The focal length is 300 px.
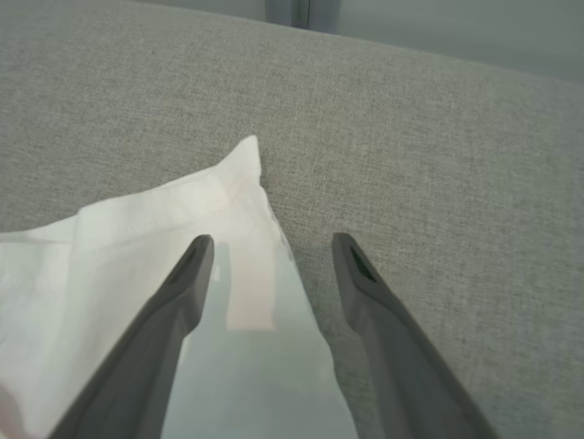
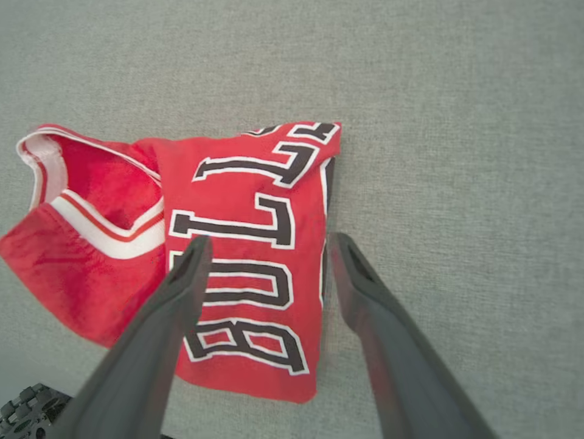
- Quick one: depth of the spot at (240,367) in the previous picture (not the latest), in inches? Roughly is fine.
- 4 inches
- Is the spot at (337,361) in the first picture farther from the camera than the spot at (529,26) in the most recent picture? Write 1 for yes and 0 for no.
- 0
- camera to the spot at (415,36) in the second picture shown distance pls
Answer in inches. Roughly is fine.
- 8 inches
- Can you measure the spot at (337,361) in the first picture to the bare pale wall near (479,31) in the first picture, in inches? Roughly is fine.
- 18 inches
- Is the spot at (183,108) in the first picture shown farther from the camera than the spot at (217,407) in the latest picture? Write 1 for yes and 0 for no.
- 0
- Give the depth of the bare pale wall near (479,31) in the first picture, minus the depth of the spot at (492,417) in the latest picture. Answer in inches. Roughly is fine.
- 9 inches
